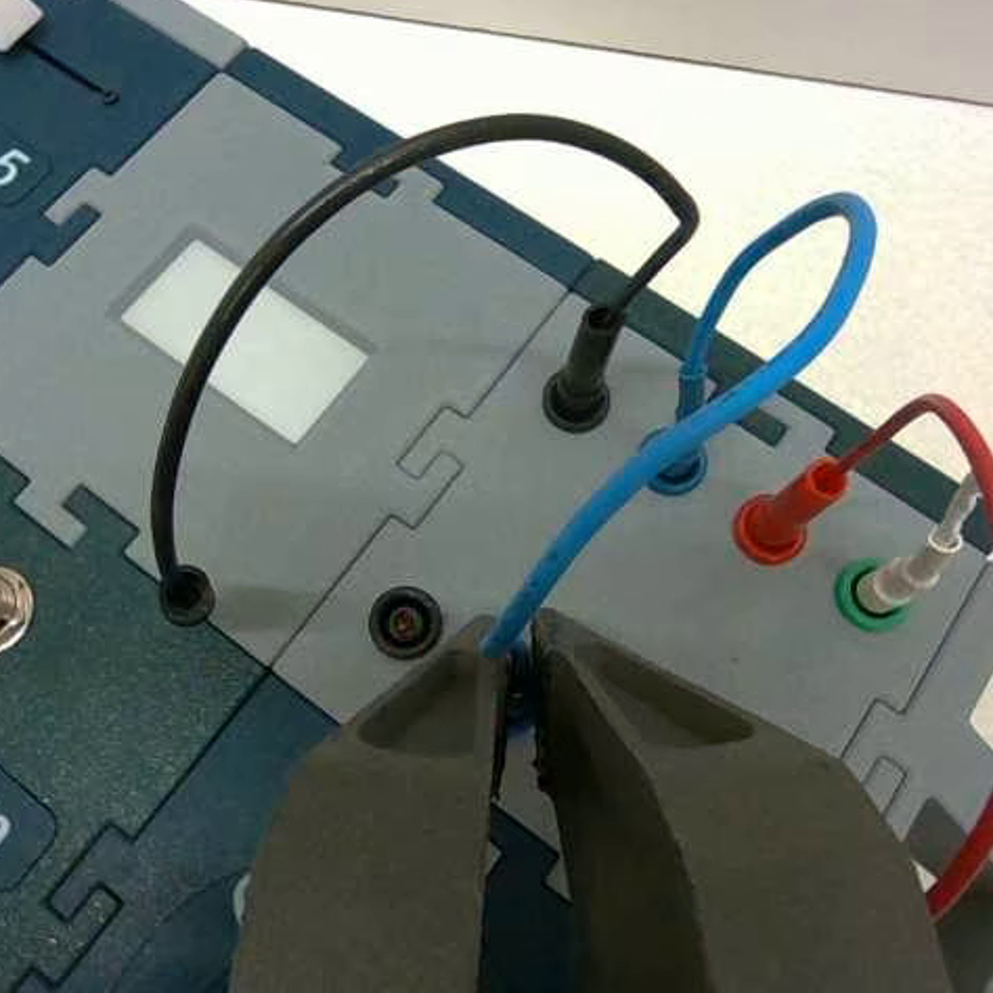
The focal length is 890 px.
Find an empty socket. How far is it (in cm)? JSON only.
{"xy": [401, 616], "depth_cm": 16.8}
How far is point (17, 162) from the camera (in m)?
0.200
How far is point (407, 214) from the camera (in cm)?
19.6
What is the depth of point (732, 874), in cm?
7.1
